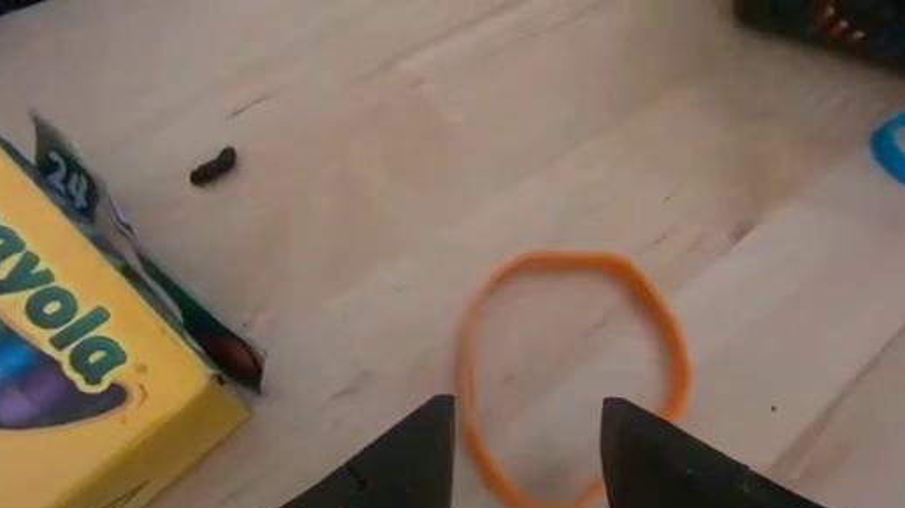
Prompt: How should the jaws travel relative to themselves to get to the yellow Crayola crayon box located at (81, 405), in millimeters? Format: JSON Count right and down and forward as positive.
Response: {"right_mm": -73, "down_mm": -12, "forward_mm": -18}

